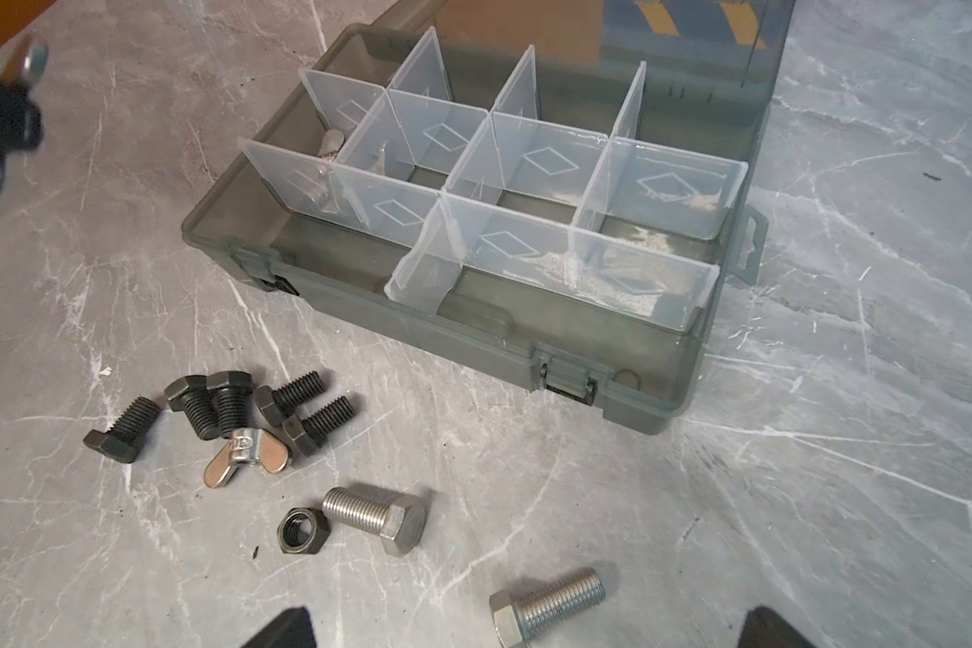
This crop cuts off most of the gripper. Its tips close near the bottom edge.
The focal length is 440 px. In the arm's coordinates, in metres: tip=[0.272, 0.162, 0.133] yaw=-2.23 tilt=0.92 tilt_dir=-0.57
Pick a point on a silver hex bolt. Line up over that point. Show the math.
Silver hex bolt: at (564, 596)
Going straight down, the gripper lands at: (549, 616)
Offset right in the picture ≈ 0.007 m
Offset up in the picture ≈ 0.007 m
Picture right, in the arm's axes = (cos(yaw), sin(yaw)) = (cos(-2.23), sin(-2.23)) = (-0.612, -0.790)
Picture up, in the arm's axes = (-sin(yaw), cos(yaw)) = (0.790, -0.612)
Move = offset right × picture right + offset up × picture up = 0.007 × (-0.612, -0.790) + 0.007 × (0.790, -0.612) = (0.001, -0.010) m
New position = tip + move = (0.272, 0.162) + (0.001, -0.010) = (0.273, 0.152) m
Distance to move = √(0.001² + (-0.010)²) = 0.010 m
Lined up to begin with (within 0.02 m)? 0.010 < 0.02, so yes
